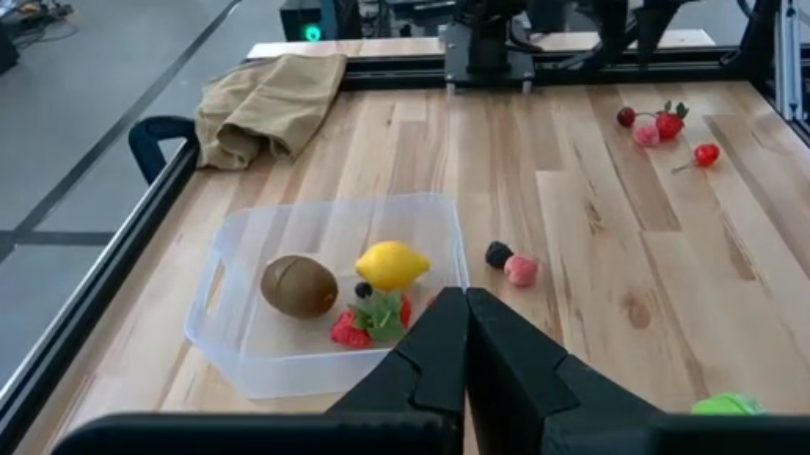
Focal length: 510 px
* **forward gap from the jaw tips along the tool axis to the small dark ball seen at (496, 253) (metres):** 0.329
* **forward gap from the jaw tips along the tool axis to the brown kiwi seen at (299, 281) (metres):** 0.270
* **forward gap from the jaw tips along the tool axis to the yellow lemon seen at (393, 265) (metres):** 0.291
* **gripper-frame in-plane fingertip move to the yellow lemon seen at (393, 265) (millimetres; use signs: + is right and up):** -38, -121
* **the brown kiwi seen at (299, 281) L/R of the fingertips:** left
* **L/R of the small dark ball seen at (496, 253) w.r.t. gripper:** right
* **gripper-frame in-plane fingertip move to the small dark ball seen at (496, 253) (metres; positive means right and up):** 0.053, -0.126
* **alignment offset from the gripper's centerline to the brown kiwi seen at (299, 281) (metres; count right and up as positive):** -0.113, -0.125
